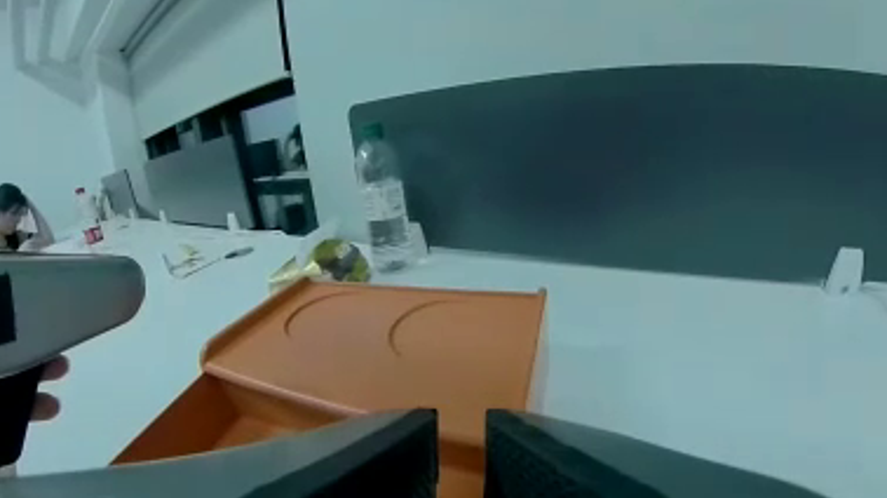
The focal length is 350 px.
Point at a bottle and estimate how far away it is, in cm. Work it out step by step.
Pixel: (381, 179)
Edges: (370, 125), (395, 268)
Size in pixels = √((395 - 370)² + (268 - 125)²) = 145 px
Physical size ≈ 21.3 cm
Depth = focal length × physical size / size in pixels = 350 × 21.3 / 145 = 51.4 cm
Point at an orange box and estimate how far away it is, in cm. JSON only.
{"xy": [317, 355], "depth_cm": 24.4}
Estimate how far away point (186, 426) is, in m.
0.212
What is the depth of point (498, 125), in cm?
45.2
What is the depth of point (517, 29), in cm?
64.2
